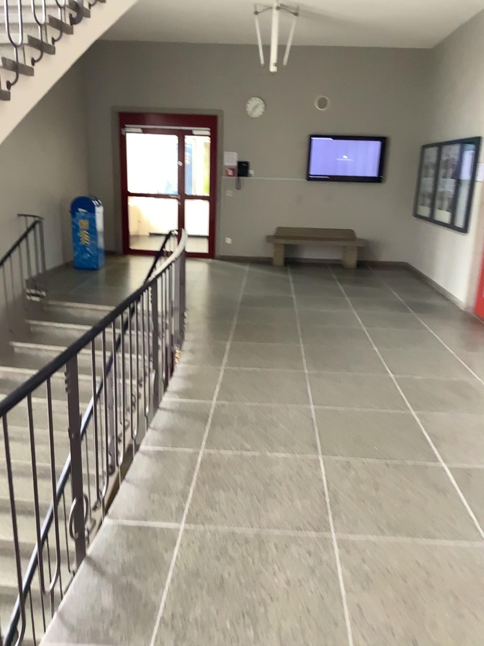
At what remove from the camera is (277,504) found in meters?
2.63

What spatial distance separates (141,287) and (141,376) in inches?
20.9

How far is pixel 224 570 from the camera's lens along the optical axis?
7.18 ft

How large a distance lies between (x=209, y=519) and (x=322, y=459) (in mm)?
832

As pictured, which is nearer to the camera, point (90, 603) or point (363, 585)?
point (90, 603)

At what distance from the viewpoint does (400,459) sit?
3074 mm

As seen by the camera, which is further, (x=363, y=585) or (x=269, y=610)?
(x=363, y=585)

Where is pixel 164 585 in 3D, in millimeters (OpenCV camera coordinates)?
(-303, 1056, 2100)

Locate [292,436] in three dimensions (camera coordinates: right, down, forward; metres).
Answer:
(0.32, 0.74, 3.30)

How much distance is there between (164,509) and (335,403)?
163 cm

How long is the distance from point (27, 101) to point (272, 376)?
8.35 ft

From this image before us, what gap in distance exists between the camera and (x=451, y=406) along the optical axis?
3.80 m

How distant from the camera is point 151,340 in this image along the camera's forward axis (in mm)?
3410

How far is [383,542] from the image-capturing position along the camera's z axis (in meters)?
2.38

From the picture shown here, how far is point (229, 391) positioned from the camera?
3.95 meters

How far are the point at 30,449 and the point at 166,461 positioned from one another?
1.33 m

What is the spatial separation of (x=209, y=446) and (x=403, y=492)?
1107 millimetres

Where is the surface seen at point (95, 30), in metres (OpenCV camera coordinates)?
(-1.07, -2.10, 3.94)

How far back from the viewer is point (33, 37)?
3094 mm

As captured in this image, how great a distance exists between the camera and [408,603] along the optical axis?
2.04 meters
